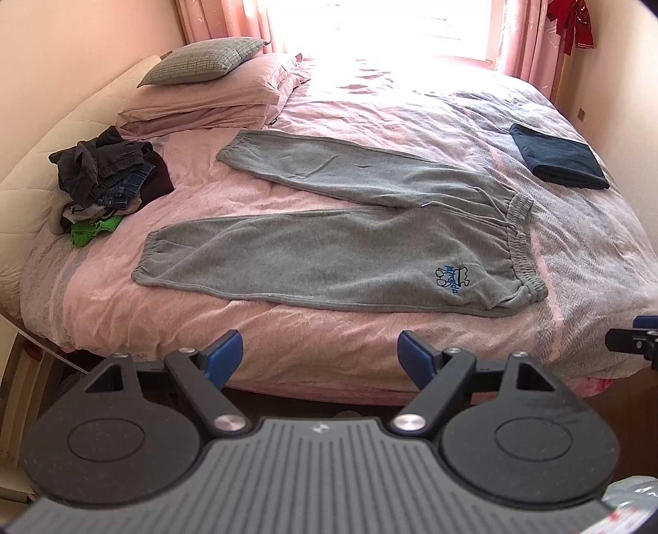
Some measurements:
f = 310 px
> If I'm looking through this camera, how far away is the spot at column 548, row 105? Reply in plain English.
Estimated at 0.969 m.
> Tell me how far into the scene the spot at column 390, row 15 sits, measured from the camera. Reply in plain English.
Roughly 2.068 m from the viewpoint.
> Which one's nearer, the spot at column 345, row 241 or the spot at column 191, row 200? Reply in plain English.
The spot at column 345, row 241 is closer to the camera.
